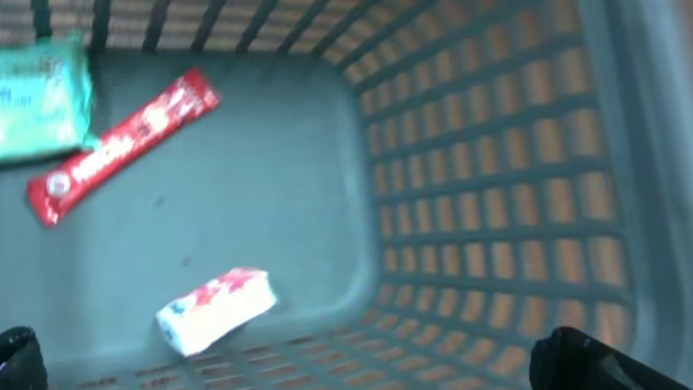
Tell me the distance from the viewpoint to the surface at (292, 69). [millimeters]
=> 434
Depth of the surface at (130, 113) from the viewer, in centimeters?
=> 37.1
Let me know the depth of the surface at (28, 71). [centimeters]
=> 31.4
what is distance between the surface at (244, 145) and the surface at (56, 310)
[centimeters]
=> 18.0
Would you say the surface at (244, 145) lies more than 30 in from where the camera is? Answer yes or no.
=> no
